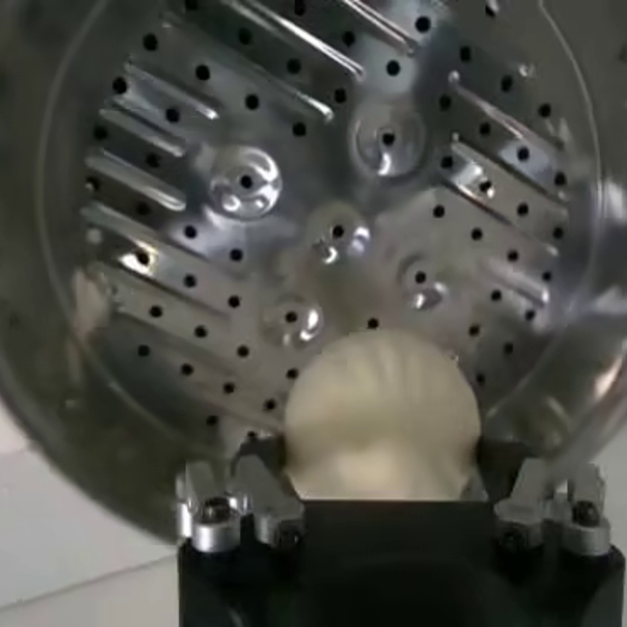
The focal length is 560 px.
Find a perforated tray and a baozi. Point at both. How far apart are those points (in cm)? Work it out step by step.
Perforated tray: pixel (316, 205), depth ≈ 27.9 cm
Baozi: pixel (384, 414), depth ≈ 22.4 cm
Gap in the image plane ≈ 10.0 cm
Depth gap = 27.9 − 22.4 = 5.5 cm
Straight-line distance = √(gap in the image plane² + depth gap²) = √(10.0² + 5.5²) = 11.4 cm
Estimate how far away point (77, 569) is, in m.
0.512
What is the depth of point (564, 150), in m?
0.283
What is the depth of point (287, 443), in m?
0.233
